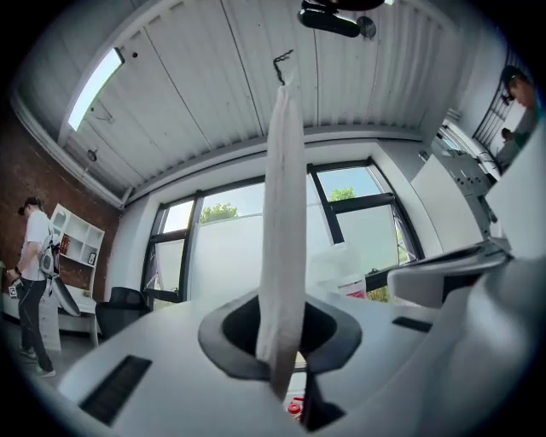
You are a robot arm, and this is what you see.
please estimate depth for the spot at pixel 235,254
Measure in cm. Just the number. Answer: 133.7
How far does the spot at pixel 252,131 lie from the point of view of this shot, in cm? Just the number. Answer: 139.9
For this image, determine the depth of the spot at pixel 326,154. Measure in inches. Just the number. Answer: 56.4
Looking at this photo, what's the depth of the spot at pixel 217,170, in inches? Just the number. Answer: 60.2
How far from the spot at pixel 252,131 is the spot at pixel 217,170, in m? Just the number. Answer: 0.671
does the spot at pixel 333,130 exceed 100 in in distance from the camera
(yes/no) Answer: no
